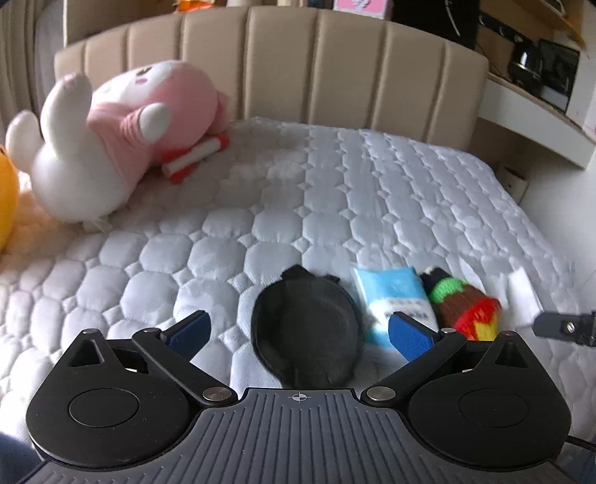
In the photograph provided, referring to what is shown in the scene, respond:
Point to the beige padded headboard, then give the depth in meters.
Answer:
(298, 71), 0.644 meters

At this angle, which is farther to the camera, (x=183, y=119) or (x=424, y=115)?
(x=424, y=115)

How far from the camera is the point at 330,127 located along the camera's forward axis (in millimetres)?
745

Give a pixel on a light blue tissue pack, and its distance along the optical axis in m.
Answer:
(395, 298), 0.256 m

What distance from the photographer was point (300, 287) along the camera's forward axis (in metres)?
0.298

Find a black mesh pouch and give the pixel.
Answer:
(307, 331)

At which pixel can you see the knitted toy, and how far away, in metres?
(464, 303), 0.247 metres

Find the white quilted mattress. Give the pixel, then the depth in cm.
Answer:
(317,209), 42.7 cm

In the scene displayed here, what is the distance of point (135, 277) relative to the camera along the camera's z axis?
295mm

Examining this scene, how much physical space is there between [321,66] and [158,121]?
51.3 cm

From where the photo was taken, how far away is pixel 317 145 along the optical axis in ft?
1.964

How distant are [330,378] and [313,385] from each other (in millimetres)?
16

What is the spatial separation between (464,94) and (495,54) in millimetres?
792

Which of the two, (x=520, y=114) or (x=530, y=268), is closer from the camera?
(x=530, y=268)

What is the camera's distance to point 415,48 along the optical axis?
576 mm

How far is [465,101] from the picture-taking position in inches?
25.76

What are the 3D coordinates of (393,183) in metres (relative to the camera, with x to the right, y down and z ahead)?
(0.183, -0.121, 0.510)

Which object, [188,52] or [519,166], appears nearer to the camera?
[188,52]

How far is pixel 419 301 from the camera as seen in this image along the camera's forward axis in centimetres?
25.6

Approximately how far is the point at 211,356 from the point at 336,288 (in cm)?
14.5

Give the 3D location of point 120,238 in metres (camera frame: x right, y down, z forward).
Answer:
(-0.253, -0.010, 0.337)

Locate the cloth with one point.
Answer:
(522, 298)

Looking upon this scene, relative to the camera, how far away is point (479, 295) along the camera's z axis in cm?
24.9
